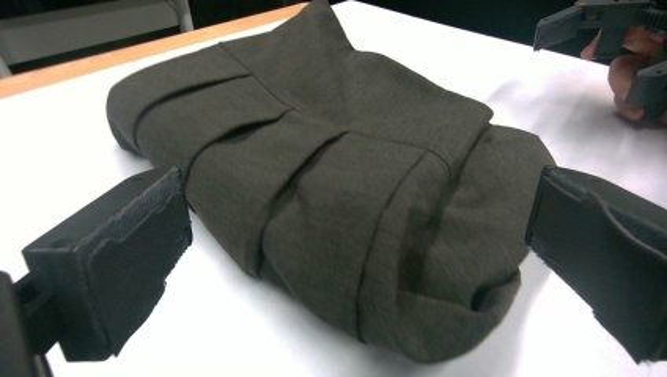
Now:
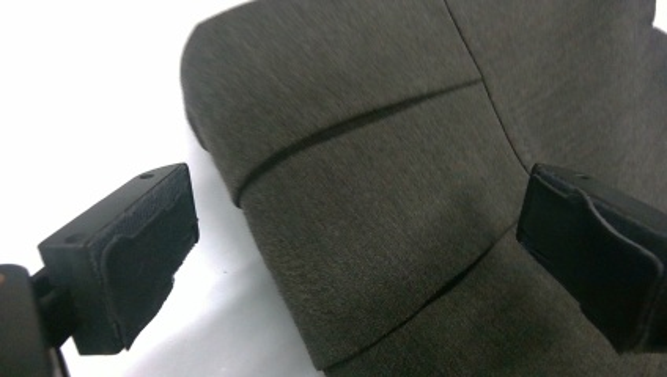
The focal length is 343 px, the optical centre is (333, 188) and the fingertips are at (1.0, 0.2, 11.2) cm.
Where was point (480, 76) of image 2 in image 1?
[250, 73]
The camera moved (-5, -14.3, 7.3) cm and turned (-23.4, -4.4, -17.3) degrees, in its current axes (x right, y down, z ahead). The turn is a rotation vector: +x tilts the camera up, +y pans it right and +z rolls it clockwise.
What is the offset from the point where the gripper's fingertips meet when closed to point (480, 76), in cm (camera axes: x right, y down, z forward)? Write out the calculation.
In image 1: (250, 73)
Lens distortion: small
With the camera's turn undone = (250, 73) rotated by (23.4, 4.4, 17.3) degrees = (331, -138)
Parallax in y = -138 - 76 = -214 px
Pixels from centre = -138 - 188 = -326 px
Depth = (focal length * move down - pixels from centre * move ahead) / parallax = (343 * (-14.3) - (-326) * 7.3) / (-214) = (-4904.9 - (-2379.8)) / (-214) = -2525.1 / (-214) = 11.8 cm
Right of the camera = (x - centre x) * depth / focal length = (480 - 333) * 11.8 / 343 = 5.1 cm
Down from the camera = (y - centre y) * depth / focal length = (76 - 188) * 11.8 / 343 = -3.9 cm
Offset = (right, down, depth) - fingertips = (5.1, -3.9, 11.8) - (1.0, 0.2, 11.2) = (4.1, -4.1, 0.6) cm
If I closed now, would that point be between the fingertips? no
